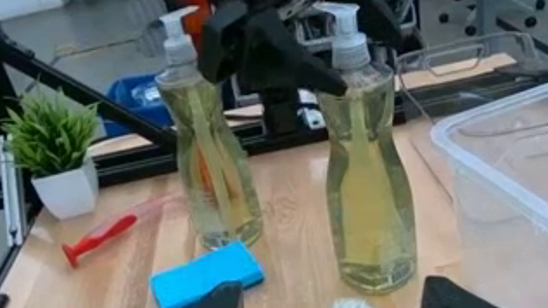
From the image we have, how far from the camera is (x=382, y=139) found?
44.8 cm

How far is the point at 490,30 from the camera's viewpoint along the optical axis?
2844 millimetres

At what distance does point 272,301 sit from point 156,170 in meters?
0.35

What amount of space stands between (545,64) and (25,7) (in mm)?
5799

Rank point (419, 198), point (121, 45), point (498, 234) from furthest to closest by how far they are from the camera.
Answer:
point (121, 45) → point (419, 198) → point (498, 234)

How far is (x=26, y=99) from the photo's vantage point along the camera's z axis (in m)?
0.72

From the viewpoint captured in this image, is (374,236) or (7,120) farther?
(7,120)

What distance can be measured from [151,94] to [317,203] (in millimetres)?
2031

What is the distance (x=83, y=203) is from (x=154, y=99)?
1823mm

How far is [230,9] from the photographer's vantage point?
38.6 centimetres

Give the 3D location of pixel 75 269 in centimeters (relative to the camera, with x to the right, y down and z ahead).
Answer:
(-22.8, 13.2, 63.0)

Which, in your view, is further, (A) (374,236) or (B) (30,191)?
(B) (30,191)

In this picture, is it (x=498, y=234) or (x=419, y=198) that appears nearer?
(x=498, y=234)

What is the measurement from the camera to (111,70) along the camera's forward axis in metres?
3.88

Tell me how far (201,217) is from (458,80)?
46.1 cm

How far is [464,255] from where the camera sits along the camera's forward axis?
1.526 ft

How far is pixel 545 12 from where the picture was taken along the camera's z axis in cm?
369.2

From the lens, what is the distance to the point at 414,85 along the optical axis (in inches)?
33.51

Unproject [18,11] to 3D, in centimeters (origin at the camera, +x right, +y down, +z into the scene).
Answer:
(-255.0, -141.0, 567.8)

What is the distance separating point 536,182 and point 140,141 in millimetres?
582

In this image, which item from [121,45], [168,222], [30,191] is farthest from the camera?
[121,45]

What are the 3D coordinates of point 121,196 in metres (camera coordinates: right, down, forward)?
(-0.210, 0.059, 0.767)

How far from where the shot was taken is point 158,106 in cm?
239.6
